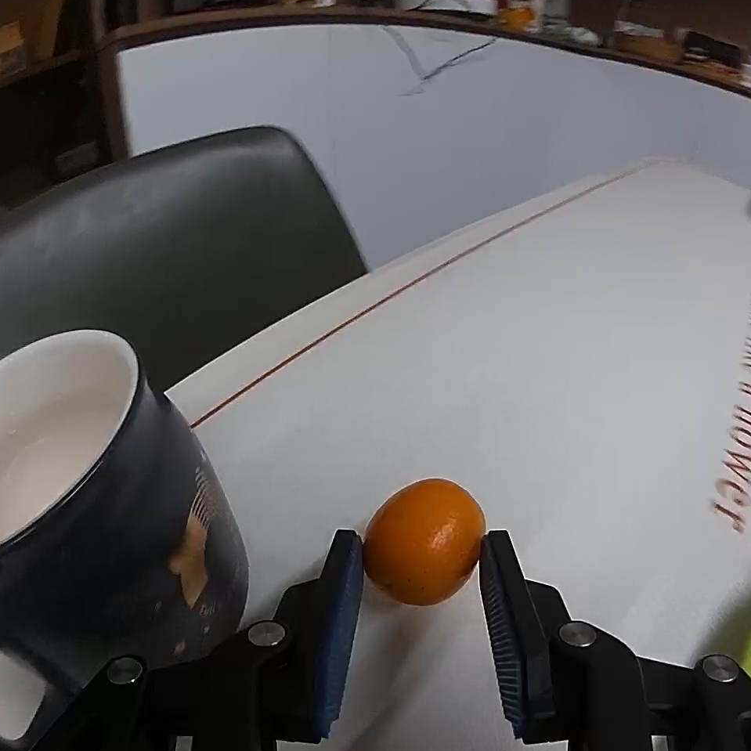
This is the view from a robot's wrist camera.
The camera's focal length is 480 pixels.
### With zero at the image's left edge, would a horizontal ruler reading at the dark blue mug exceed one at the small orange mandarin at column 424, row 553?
No

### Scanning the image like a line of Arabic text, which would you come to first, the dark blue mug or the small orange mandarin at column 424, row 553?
The small orange mandarin

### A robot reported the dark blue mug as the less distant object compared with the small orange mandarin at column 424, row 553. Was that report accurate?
Yes

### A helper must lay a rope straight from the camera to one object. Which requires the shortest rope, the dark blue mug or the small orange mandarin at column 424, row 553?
The dark blue mug

